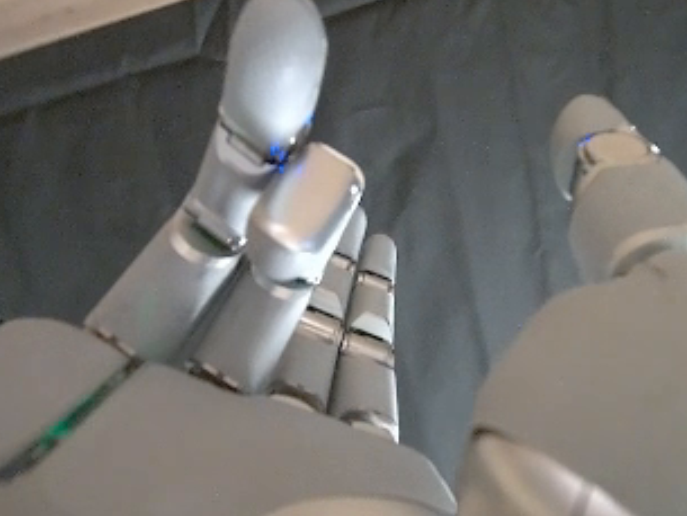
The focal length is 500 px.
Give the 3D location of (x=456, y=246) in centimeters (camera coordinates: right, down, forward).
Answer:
(12.8, -1.1, 57.7)

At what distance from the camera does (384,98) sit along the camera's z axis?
0.542 metres

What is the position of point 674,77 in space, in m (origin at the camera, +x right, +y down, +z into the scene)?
(0.343, -0.172, 0.533)

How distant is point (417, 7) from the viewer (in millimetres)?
520

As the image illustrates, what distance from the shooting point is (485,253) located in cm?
57.8

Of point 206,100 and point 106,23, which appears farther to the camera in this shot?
point 206,100

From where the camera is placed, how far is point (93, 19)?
47.2 centimetres

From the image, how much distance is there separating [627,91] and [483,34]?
16.2 cm

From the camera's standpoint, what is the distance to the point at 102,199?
0.586 meters

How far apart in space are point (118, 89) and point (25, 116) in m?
0.113

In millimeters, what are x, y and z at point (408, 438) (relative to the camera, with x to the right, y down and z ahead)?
(83, 214, 637)

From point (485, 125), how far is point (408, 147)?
84 mm

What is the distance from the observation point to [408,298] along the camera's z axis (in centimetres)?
59.3

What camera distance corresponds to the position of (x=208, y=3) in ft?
1.705

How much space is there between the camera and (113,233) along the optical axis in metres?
0.596

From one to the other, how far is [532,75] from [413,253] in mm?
212

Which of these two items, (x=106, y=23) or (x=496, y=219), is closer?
(x=106, y=23)

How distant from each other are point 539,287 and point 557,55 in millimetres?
232

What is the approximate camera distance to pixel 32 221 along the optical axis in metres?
0.598

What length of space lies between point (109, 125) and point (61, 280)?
0.192 metres

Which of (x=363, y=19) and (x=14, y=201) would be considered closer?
(x=363, y=19)
